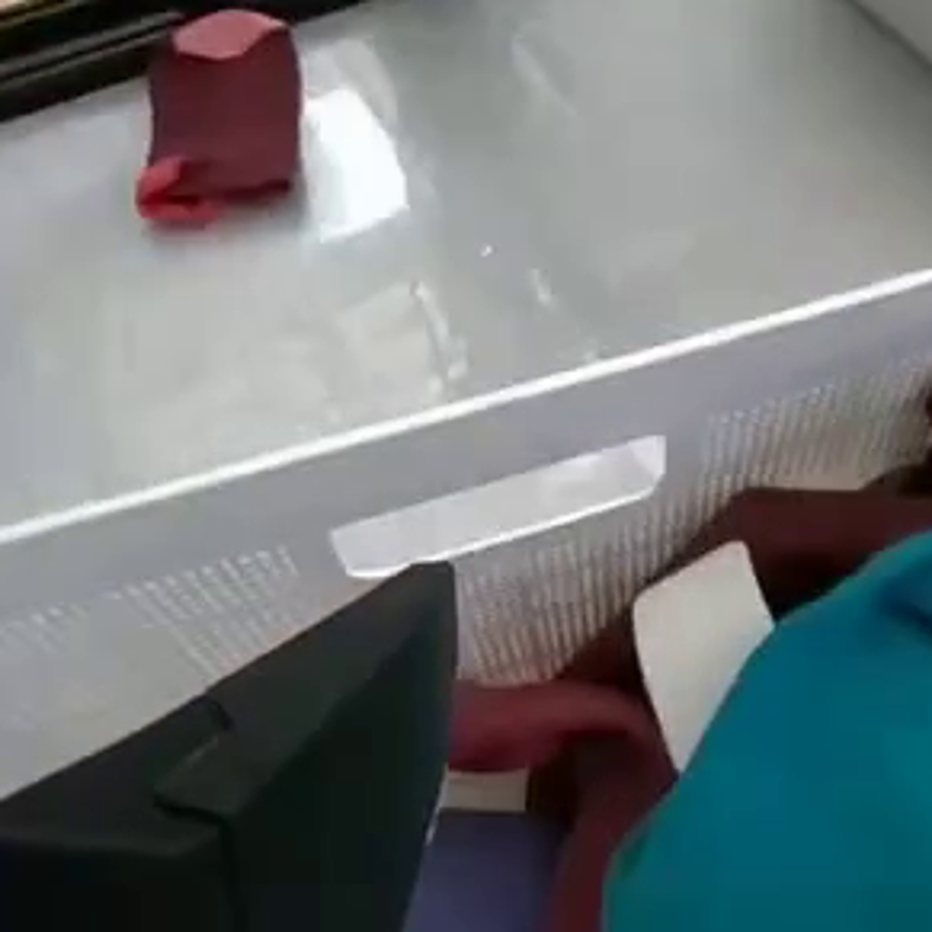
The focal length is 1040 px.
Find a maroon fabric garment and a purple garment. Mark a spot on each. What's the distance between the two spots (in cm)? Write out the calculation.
Maroon fabric garment: at (225, 65), depth ≈ 57.6 cm
Purple garment: at (488, 866), depth ≈ 31.2 cm
Offset across the image ≈ 38.2 cm
Depth offset = 57.6 - 31.2 = 26.4 cm
Straight-line distance = √(offset across the image² + depth offset²) = √(38.2² + 26.4²) = 46.4 cm
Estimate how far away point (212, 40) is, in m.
0.58
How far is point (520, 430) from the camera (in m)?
0.23
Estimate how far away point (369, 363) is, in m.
0.49
